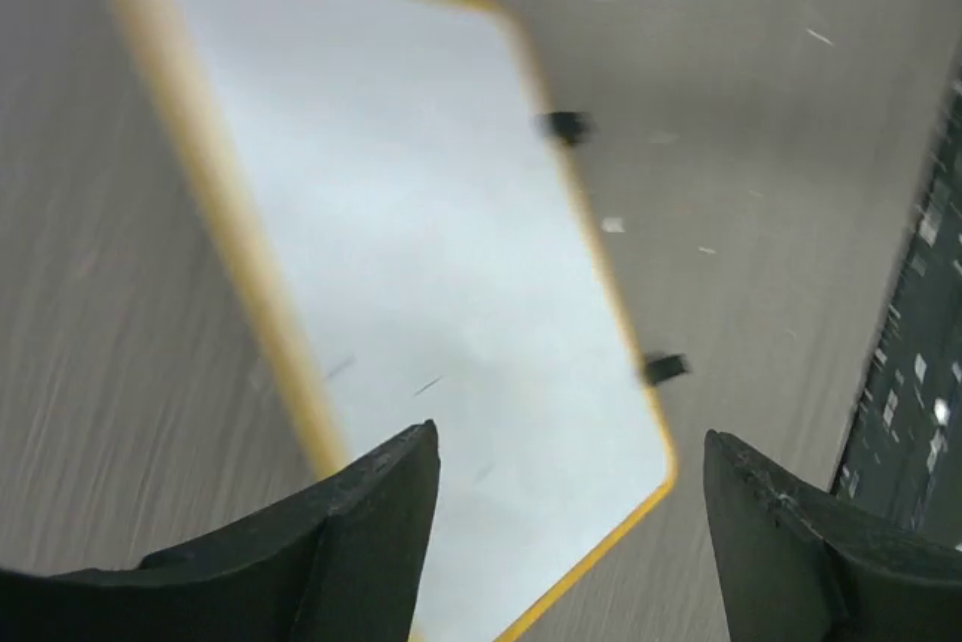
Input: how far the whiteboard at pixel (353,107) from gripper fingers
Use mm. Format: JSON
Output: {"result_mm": 174}
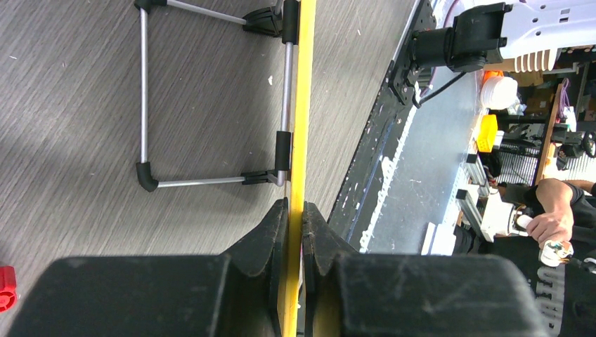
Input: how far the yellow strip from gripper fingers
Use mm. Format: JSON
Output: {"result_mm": 23}
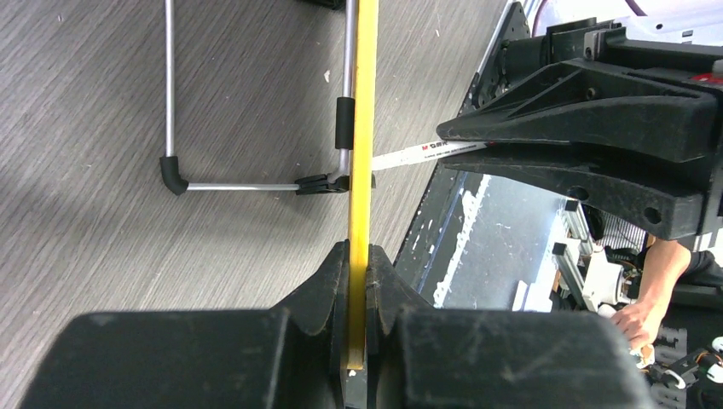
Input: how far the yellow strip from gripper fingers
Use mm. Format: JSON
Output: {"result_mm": 40}
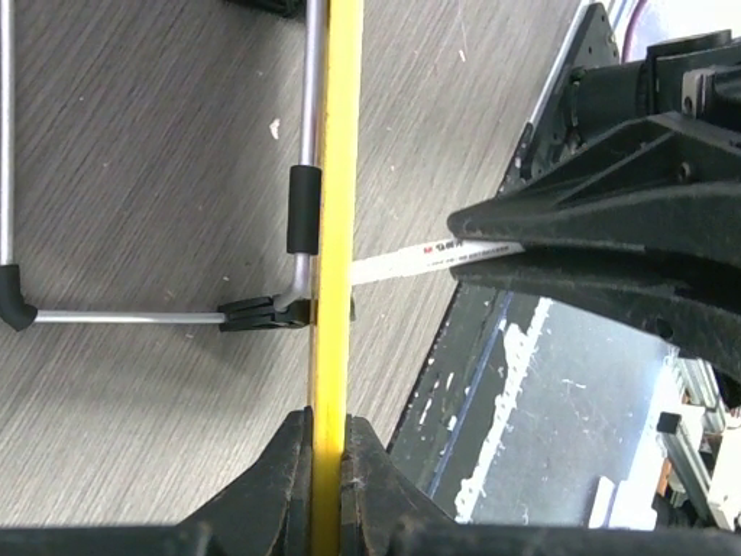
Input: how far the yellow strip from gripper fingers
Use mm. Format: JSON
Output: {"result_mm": 39}
